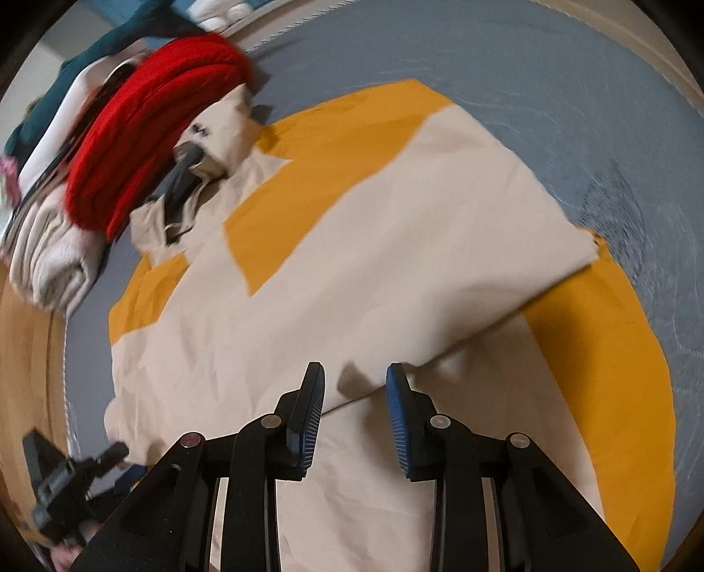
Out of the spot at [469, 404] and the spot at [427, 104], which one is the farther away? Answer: The spot at [427, 104]
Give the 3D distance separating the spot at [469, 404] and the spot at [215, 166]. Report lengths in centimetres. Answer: 34.8 cm
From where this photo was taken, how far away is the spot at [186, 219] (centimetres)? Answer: 30.2 cm
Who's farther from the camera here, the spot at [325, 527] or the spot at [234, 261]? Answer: The spot at [234, 261]
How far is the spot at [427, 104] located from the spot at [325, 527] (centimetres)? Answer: 35.6 cm
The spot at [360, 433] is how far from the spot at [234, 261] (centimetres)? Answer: 18.4 cm
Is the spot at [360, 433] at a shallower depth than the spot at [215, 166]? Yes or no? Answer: Yes
